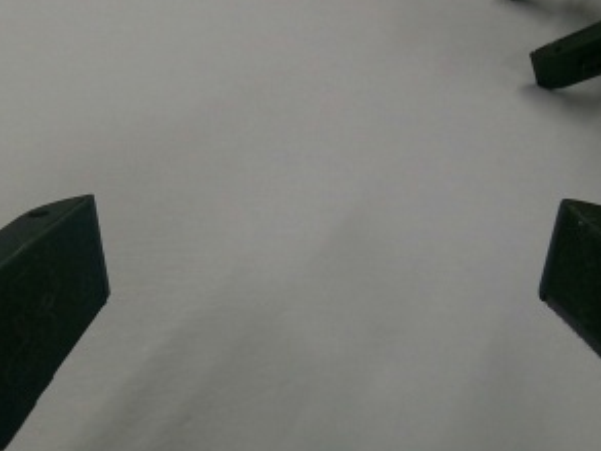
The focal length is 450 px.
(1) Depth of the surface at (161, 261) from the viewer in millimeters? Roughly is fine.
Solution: 152 millimeters
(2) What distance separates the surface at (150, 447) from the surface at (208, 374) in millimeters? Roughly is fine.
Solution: 25 millimeters
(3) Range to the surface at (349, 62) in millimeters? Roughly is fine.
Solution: 220 millimeters
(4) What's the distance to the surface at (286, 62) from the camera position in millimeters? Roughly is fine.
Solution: 213 millimeters
